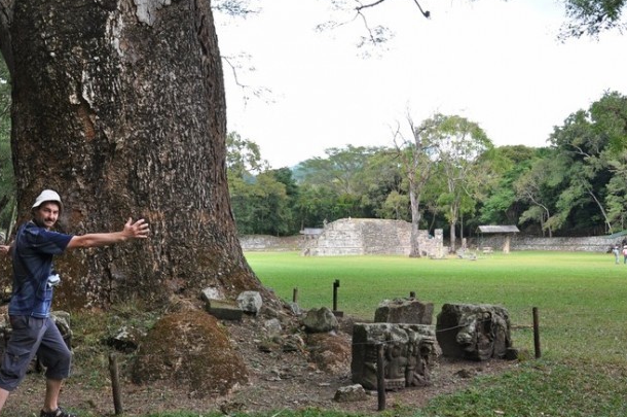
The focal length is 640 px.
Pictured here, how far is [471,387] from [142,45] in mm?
4698

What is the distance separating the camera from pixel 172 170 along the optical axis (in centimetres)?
671

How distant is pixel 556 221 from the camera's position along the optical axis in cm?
5659

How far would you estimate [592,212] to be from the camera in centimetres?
5778

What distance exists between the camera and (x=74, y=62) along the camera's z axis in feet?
21.0

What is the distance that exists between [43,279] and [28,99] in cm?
315

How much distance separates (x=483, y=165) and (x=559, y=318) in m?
40.3

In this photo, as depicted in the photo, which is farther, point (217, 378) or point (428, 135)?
point (428, 135)

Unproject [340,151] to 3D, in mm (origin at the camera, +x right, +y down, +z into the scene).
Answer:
(3311, -6894, 77927)

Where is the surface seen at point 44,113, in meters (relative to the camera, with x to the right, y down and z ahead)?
(-2.76, -0.97, 6.51)

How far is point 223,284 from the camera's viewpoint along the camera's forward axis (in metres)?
6.76

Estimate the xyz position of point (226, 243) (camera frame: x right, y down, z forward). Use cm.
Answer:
(-99, 40, 721)

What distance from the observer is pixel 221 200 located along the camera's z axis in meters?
7.43

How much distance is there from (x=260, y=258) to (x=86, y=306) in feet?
124

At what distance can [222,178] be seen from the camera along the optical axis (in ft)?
24.8

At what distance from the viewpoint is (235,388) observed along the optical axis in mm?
5310

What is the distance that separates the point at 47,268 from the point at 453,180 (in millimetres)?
47351

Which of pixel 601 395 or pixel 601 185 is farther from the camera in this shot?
pixel 601 185

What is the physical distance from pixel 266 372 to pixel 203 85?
3333mm

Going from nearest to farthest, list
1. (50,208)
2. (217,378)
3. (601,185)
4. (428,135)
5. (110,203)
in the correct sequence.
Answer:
(50,208) < (217,378) < (110,203) < (428,135) < (601,185)

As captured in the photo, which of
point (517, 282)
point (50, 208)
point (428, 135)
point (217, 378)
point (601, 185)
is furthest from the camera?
point (601, 185)

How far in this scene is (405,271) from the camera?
1047 inches
